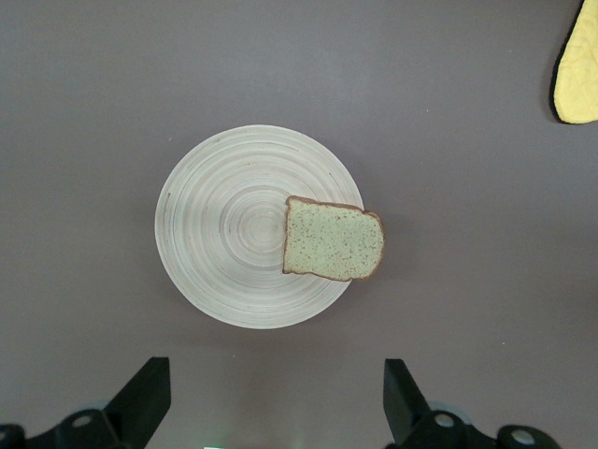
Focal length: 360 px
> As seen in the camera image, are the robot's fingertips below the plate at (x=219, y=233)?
yes
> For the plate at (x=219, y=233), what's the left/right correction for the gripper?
4.5 in left
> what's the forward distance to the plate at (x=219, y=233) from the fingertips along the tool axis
roughly 14.8 in
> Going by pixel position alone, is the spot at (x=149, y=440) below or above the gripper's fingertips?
below
